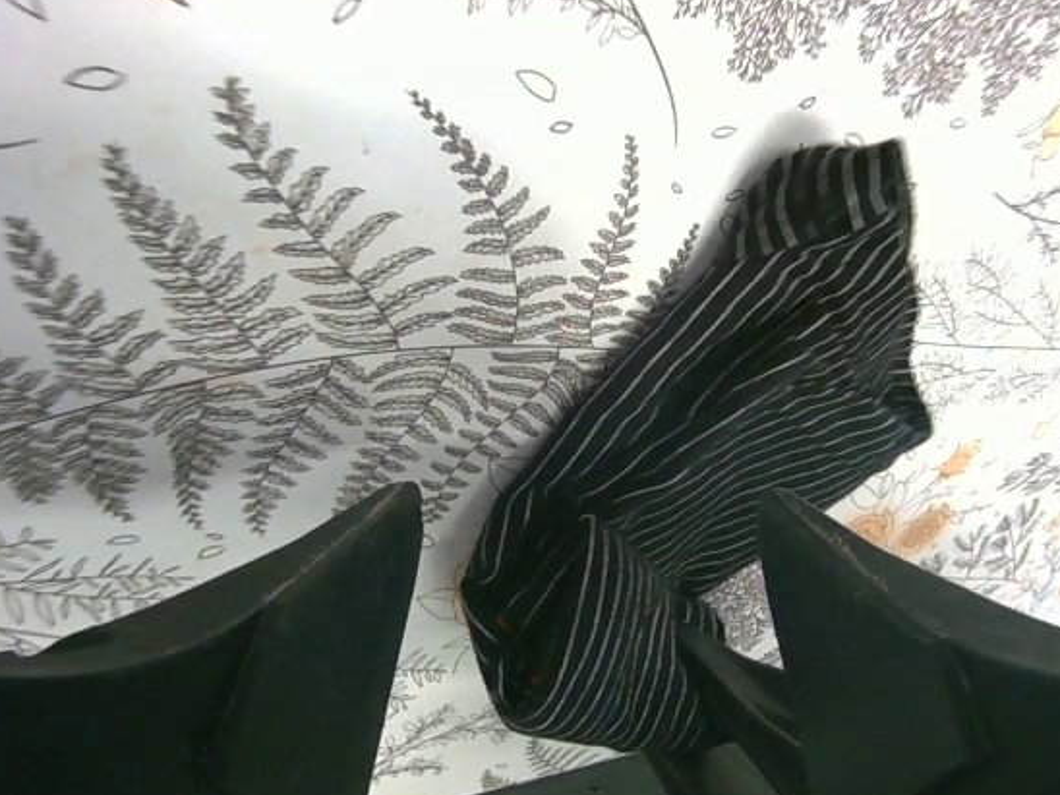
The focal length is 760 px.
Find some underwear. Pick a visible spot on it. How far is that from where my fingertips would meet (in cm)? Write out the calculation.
Where the fingertips would meet: pixel (587, 505), depth ≈ 14.9 cm
Underwear: pixel (736, 378), depth ≈ 18.7 cm
Ahead = object depth - fingertip depth = 18.7 - 14.9 = 3.8 cm
Right of the fingertips ≈ 3.6 cm
Down from the fingertips ≈ -2.7 cm
Total distance = √(ahead² + right² + down²) = √(3.8² + 3.6² + (-2.7)²) = 5.9 cm
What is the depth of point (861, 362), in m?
0.206
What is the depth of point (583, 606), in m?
0.177
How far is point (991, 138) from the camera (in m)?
0.195
